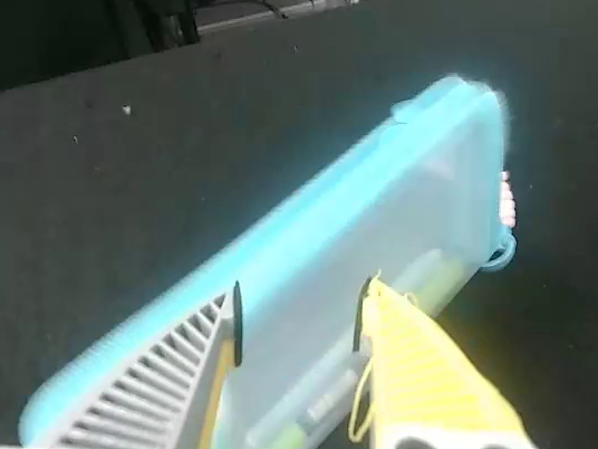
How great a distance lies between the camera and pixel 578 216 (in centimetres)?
32.0

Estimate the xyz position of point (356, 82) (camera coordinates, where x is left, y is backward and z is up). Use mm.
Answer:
(-47, -411, 116)

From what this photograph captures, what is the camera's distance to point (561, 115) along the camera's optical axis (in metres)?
0.373

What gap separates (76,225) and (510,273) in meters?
0.290

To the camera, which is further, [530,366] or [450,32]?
[450,32]

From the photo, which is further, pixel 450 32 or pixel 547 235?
pixel 450 32

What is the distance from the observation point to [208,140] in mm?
383

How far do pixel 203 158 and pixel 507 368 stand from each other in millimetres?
244

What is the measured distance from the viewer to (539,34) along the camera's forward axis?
42.7 cm

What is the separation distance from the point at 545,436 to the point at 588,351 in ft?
0.175

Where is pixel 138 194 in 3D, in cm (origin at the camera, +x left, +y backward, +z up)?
(11.5, -36.2, 2.1)

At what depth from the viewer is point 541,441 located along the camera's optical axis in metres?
0.249

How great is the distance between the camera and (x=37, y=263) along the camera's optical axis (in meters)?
0.343

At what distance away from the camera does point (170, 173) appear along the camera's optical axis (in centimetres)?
36.8

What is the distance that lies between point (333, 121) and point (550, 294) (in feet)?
0.634

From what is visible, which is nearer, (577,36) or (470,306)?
(470,306)

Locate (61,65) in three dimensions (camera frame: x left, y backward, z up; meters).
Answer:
(0.295, -0.629, 0.198)

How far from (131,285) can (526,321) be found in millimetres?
239

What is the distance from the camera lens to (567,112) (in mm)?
373

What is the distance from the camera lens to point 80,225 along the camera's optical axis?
1.161 ft

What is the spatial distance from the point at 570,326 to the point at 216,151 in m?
0.257
